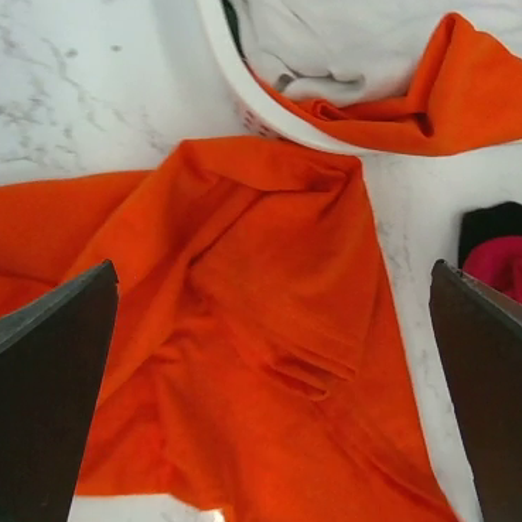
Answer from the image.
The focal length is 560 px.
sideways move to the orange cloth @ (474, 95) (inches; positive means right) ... +3.7
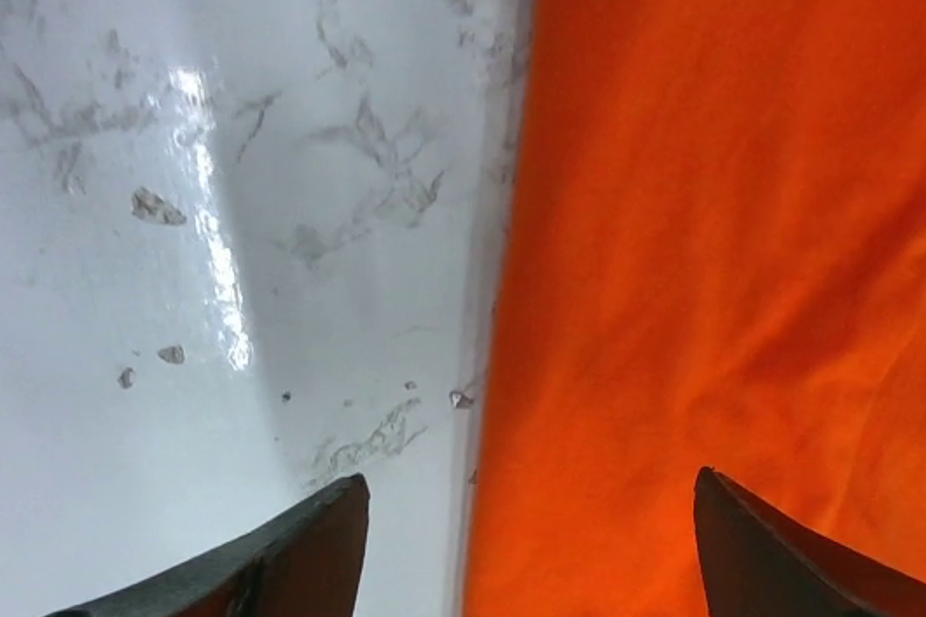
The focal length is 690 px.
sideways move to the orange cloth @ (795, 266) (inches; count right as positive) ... +2.8
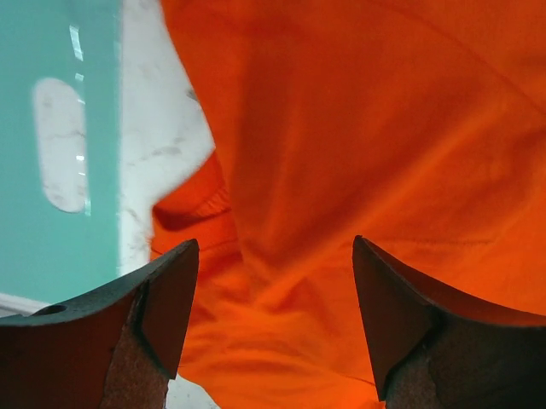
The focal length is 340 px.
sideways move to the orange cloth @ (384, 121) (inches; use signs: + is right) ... +2.2
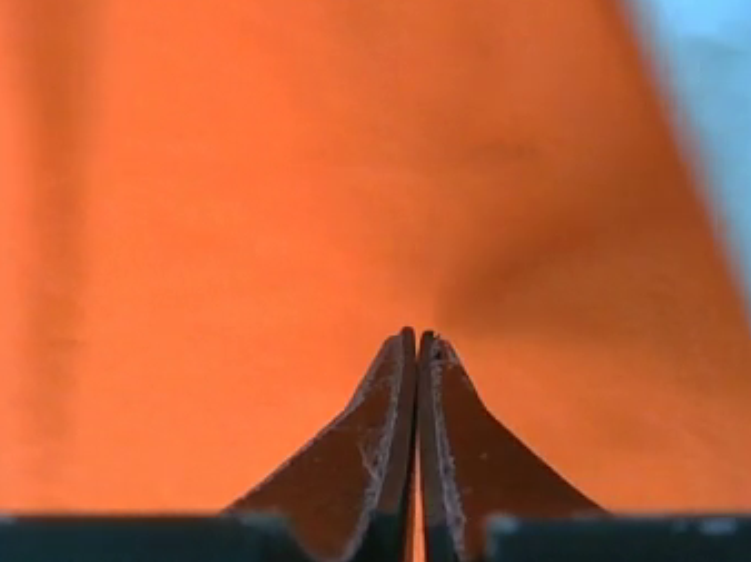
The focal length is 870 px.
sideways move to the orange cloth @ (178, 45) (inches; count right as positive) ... -1.8
